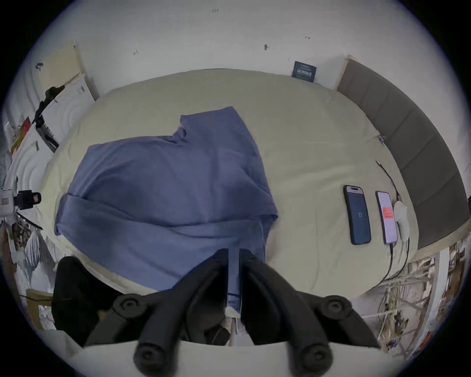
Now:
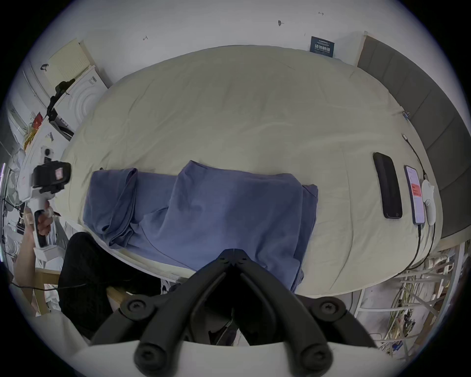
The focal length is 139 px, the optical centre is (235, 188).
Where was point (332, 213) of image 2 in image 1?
[299, 248]
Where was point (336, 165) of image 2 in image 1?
[306, 204]
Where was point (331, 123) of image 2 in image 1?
[304, 161]
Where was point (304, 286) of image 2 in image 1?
hidden
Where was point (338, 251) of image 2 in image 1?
[305, 279]
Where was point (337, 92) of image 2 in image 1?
[313, 126]
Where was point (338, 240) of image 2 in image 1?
[305, 270]
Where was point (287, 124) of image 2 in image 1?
[262, 166]
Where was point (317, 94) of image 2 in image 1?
[293, 130]
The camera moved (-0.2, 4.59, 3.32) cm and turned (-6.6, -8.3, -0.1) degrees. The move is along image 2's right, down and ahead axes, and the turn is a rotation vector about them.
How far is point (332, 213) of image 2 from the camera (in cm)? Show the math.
Same point in image 1: (299, 248)
Lens distortion: too large to triangulate
Estimated depth ~ 18.3 cm
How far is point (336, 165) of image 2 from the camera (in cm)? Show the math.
Same point in image 1: (306, 204)
Lens distortion: too large to triangulate
Estimated depth ~ 20.8 cm
